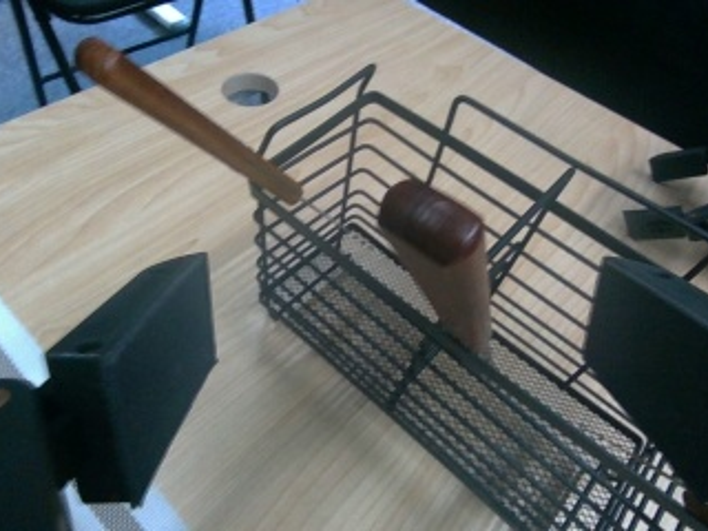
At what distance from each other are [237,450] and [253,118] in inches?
10.64

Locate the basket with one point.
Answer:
[463, 366]

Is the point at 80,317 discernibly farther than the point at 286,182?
Yes

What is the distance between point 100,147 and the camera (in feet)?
1.202

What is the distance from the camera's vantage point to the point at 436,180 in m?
0.389

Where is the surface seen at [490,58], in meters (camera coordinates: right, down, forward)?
(0.143, -0.217, 0.502)

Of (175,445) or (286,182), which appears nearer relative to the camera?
(286,182)

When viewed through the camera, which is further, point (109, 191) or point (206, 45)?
point (206, 45)

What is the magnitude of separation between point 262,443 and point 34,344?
142mm

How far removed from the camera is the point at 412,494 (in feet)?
0.804

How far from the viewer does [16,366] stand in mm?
261

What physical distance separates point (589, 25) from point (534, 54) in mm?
167

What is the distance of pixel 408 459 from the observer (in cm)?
25.5

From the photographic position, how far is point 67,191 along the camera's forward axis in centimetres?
33.7

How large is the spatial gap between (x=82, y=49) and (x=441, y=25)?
1.621ft

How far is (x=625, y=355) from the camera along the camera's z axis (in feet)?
0.292

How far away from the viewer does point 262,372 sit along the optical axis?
0.902 ft

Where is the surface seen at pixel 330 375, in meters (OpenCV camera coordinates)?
(-0.013, 0.063, 0.278)
